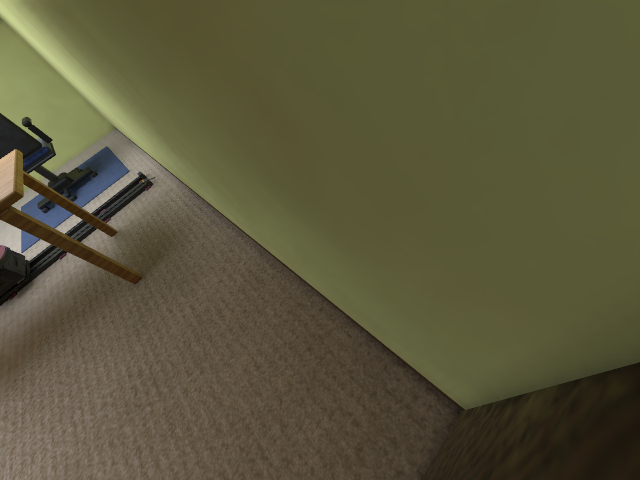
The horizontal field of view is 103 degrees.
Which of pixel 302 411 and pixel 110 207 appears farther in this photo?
pixel 110 207

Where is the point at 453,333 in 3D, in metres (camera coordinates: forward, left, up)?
(0.349, -0.183, -0.128)

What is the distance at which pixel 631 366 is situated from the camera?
0.534 ft

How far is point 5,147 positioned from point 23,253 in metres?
0.987

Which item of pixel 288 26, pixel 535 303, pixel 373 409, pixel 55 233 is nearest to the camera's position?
pixel 288 26

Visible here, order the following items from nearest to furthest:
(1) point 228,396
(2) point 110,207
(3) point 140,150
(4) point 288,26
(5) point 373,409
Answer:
(4) point 288,26, (5) point 373,409, (1) point 228,396, (2) point 110,207, (3) point 140,150

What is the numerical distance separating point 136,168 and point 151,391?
2473 millimetres

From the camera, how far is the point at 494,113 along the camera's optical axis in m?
0.110

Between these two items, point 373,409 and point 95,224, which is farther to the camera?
point 95,224

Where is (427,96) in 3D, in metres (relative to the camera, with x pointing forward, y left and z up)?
(0.125, -0.053, 0.071)

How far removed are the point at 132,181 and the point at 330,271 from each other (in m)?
2.761

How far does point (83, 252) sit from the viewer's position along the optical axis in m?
1.418

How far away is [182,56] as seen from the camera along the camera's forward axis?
11.30 inches

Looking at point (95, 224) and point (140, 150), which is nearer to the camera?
point (95, 224)

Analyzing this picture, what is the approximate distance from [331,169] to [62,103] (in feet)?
16.407

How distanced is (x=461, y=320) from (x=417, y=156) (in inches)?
8.97

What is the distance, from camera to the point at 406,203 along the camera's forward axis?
20.2cm

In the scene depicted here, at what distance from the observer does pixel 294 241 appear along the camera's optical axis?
0.652 meters

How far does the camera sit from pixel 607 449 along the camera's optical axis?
140mm

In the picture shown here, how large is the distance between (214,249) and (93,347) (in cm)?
87.8

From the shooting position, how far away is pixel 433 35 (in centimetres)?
10.4

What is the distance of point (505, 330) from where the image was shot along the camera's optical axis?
0.244m

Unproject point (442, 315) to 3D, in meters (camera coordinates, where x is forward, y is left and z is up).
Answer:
(0.327, -0.158, -0.097)
